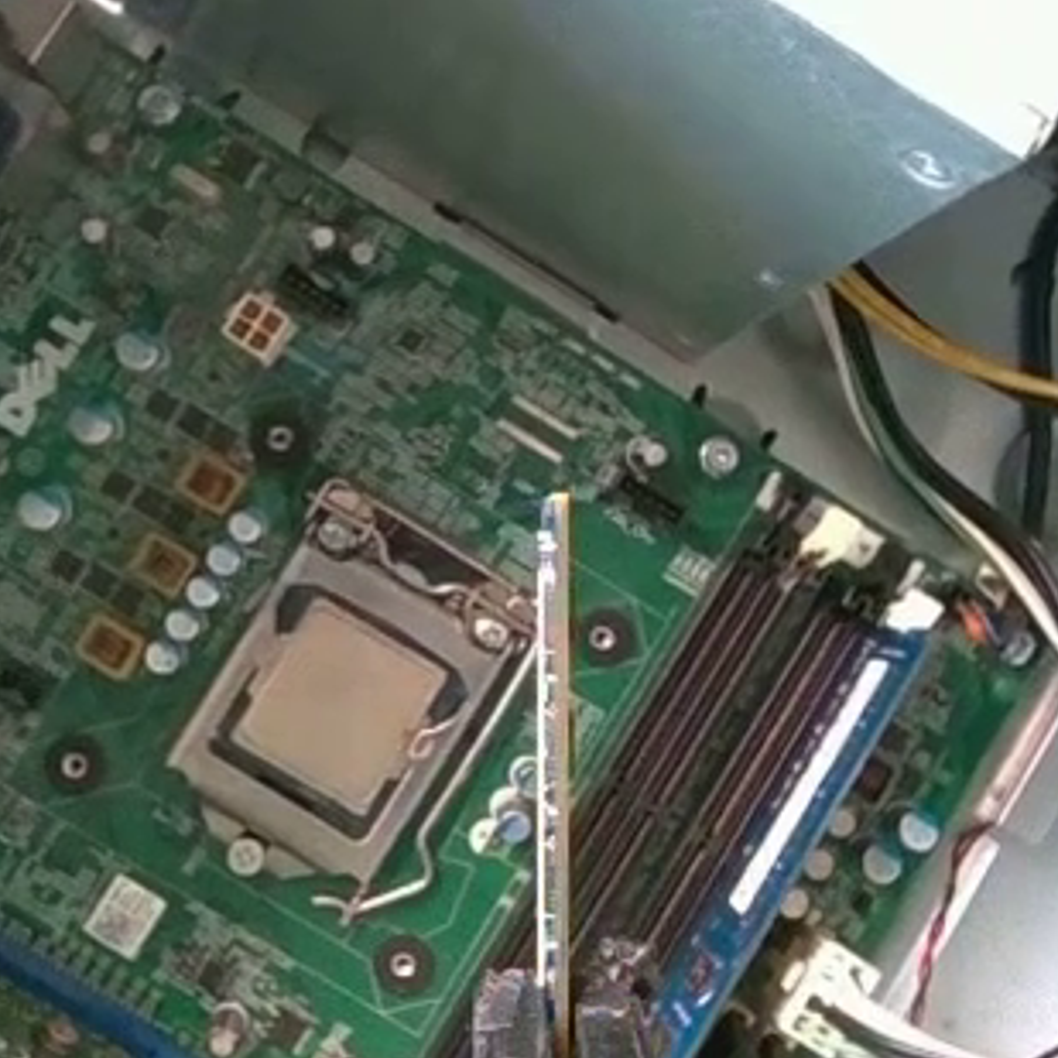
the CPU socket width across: 4.9 cm
